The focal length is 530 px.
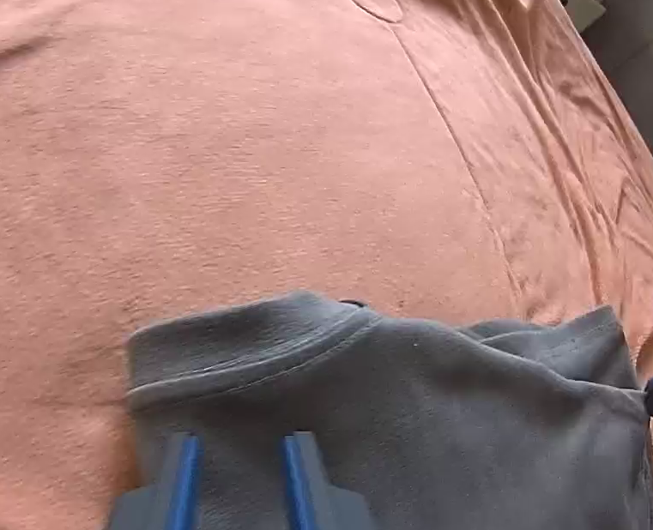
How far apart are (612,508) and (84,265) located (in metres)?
0.28

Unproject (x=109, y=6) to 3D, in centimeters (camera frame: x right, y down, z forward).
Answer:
(-10.9, -14.1, 24.1)

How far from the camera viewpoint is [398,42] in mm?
373

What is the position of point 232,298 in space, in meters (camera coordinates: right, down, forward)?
(-0.036, 0.013, 0.201)

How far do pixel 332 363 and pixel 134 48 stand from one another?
0.18 meters

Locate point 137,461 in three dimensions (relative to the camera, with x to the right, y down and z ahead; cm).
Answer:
(-6.0, 6.4, 15.4)

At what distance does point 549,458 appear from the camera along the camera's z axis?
0.713ft

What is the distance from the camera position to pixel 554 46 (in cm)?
52.2

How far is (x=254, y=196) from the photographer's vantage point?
0.23m

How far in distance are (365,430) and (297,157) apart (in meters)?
0.14

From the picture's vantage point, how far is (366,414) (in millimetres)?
170

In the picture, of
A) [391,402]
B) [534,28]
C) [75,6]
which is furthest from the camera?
[534,28]

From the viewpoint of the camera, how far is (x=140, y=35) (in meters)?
0.24

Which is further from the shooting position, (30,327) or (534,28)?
(534,28)

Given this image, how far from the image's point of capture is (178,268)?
195 mm

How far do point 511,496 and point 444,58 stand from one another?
328 millimetres

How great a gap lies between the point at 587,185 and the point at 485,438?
1.044 ft

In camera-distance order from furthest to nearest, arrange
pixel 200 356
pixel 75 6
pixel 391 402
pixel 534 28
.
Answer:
1. pixel 534 28
2. pixel 75 6
3. pixel 391 402
4. pixel 200 356

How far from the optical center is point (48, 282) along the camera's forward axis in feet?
0.54

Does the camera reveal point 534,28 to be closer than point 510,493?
No

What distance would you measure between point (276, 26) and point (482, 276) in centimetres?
19.2

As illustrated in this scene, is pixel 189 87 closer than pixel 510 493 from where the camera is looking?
No

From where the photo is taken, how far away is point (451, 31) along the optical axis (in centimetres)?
43.5
